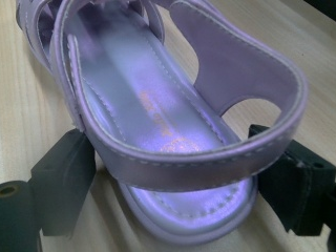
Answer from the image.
Query: From the camera, how far is pixel (212, 124)? [inches]
Result: 3.8 inches
Query: How far away from the viewer does the sandal @ (154, 121) sit? [inches]
Result: 4.0 inches
Query: Where along the depth axis is pixel (180, 145), counting from the camera? [inches]
Result: 3.8 inches
Query: Who's farther from the camera here, pixel (84, 209) or pixel (324, 95)?
Result: pixel (324, 95)
Query: Find the depth of pixel (297, 55). [inches]
Result: 5.8 inches
Query: Tell me: pixel (234, 90) or pixel (95, 69), which is nearer the camera?
Result: pixel (234, 90)
Query: Measure how far pixel (212, 124) and the sandal @ (154, 121) are from each other. [inches]
Result: 1.0 inches
